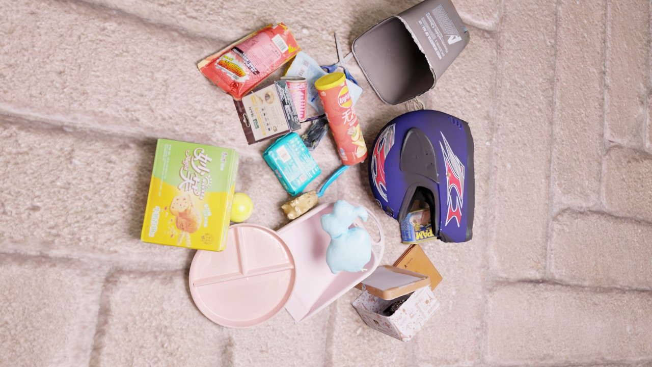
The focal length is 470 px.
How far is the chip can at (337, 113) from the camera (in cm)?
108.8
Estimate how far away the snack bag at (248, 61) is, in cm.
103.1
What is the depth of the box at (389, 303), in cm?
110.4
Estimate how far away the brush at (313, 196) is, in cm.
110.6
